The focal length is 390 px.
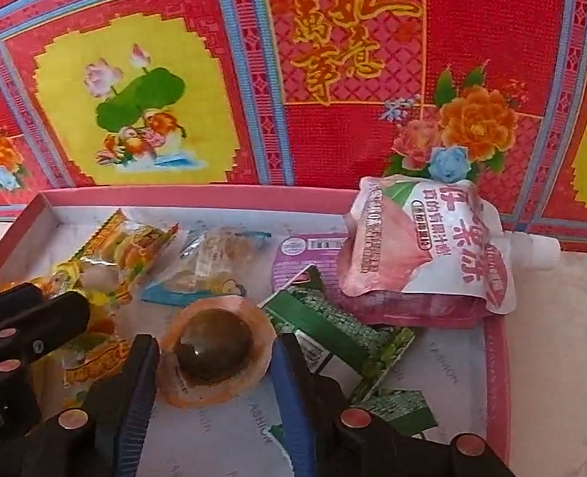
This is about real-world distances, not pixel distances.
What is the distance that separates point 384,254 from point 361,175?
60 millimetres

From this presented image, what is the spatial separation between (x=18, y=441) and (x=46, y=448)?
14 mm

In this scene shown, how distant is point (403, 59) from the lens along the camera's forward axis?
0.149 meters

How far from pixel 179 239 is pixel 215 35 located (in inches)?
4.54

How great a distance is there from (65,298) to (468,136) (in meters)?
0.195

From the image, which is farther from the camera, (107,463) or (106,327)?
(106,327)

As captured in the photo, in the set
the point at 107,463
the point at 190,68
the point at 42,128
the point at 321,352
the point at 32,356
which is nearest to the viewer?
the point at 107,463

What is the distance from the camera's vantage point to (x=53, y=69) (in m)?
0.164

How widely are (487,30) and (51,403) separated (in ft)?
0.866

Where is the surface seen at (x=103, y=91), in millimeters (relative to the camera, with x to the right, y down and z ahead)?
(-96, -78, 175)

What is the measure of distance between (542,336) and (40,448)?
21.1cm

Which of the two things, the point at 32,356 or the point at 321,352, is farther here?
the point at 321,352

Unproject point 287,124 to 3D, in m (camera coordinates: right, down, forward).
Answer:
(-0.002, -0.055, 0.182)

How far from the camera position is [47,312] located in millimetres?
124

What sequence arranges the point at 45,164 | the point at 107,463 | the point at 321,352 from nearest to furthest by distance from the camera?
the point at 107,463, the point at 321,352, the point at 45,164

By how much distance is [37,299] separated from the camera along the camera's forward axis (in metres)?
0.151

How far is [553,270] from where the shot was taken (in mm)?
193

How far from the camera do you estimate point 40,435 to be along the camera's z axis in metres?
0.060

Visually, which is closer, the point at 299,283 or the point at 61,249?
the point at 299,283

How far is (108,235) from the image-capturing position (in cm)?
20.6

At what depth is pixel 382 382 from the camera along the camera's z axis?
0.161 metres

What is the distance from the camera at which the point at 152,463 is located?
141 millimetres

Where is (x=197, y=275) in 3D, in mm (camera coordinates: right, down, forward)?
(-47, 18, 187)
